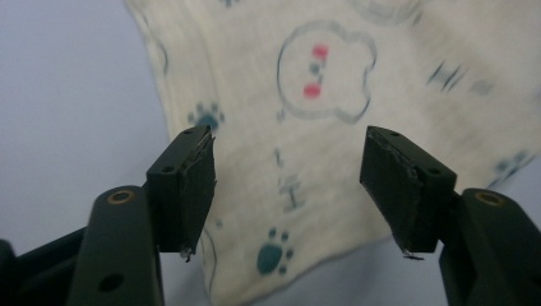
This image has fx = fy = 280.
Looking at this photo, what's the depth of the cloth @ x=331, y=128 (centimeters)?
About 12.9 centimeters.
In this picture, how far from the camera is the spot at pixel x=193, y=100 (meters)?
About 0.137 meters.
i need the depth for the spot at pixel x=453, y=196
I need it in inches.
About 2.9 inches.
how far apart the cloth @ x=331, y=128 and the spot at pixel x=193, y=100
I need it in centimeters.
About 6.8 centimeters.
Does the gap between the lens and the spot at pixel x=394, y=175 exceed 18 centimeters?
No.
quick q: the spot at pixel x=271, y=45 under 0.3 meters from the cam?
Yes.
